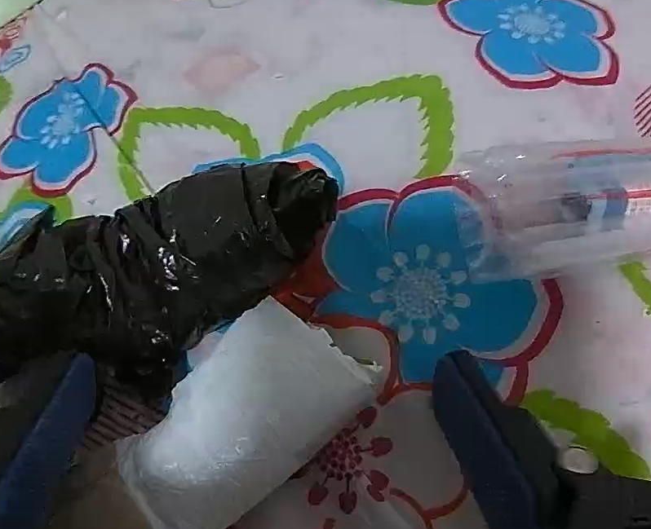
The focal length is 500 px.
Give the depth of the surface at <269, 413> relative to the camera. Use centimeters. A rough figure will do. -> The camera is 10 centimeters from the surface at <269, 413>.
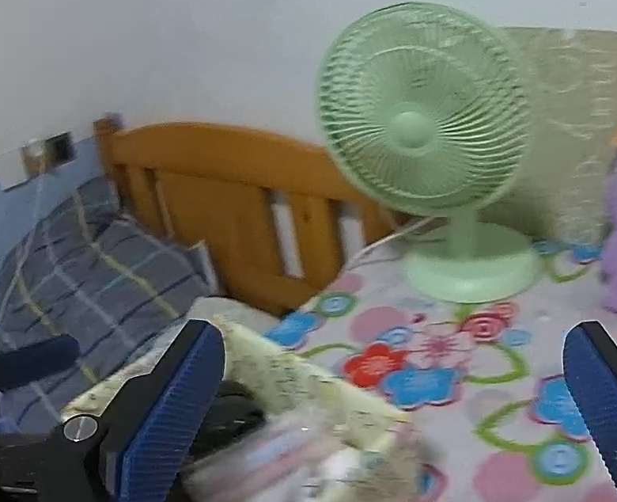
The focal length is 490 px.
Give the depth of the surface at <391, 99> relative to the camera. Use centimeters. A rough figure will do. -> The camera is 42 centimeters from the surface at <391, 99>.
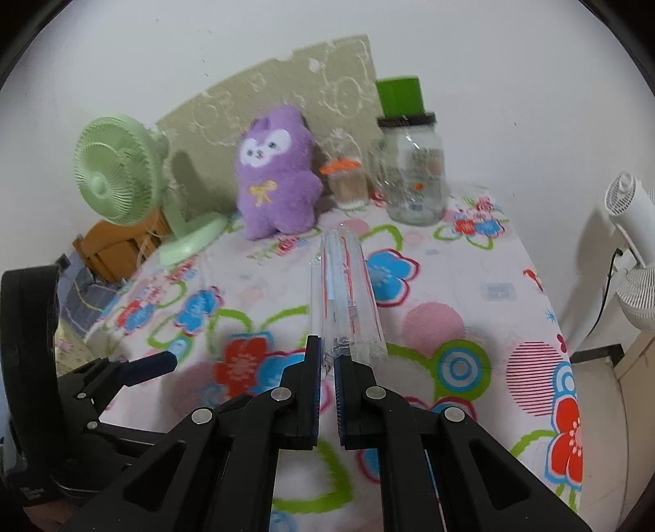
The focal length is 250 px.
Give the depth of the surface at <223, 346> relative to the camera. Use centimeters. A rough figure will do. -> The camera is 23 centimeters from the surface at <223, 346>.
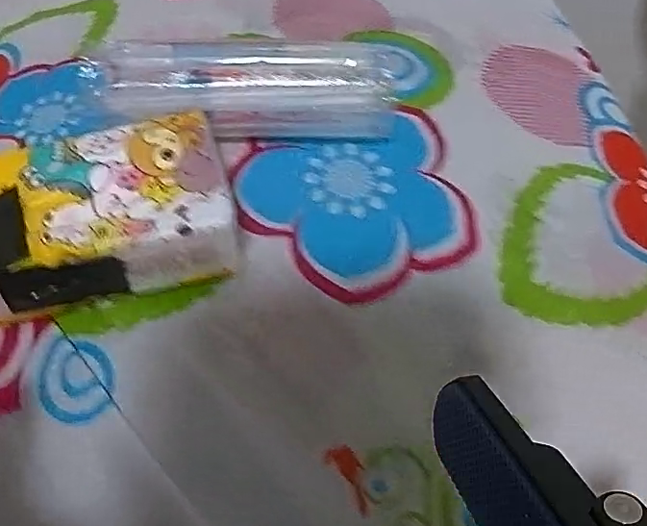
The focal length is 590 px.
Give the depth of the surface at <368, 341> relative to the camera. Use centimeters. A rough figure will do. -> The camera is 16 centimeters from the surface at <368, 341>.
